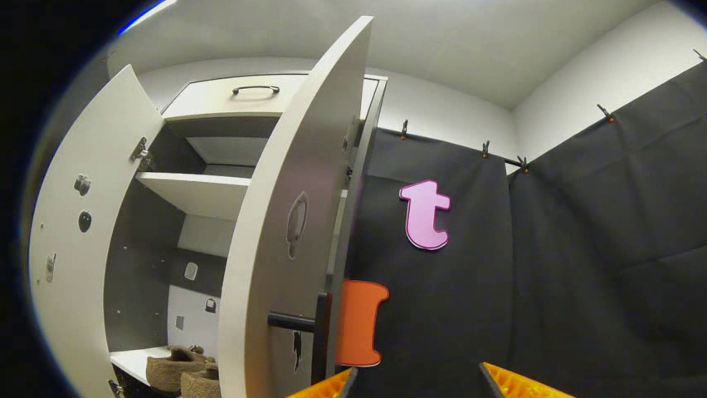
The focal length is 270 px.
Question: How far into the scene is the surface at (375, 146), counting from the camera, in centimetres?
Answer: 105.0 centimetres

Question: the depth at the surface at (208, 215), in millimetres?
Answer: 675 millimetres

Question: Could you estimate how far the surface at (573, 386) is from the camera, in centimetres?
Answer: 31.7 centimetres

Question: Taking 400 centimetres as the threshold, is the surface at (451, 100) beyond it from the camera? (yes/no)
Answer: no

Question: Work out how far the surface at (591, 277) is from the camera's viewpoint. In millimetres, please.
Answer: 452 millimetres

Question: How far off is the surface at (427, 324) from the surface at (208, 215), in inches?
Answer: 28.9 inches

